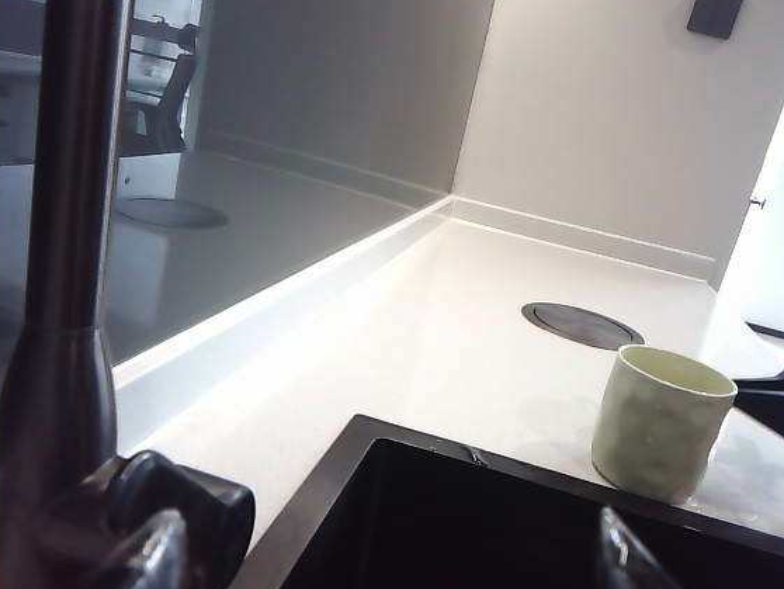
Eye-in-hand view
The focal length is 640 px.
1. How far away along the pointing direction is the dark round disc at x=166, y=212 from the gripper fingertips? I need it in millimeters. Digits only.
318
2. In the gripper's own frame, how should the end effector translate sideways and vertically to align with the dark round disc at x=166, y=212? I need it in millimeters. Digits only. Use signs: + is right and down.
(-177, 83)
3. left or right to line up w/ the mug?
right
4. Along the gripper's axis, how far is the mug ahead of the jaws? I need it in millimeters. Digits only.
292
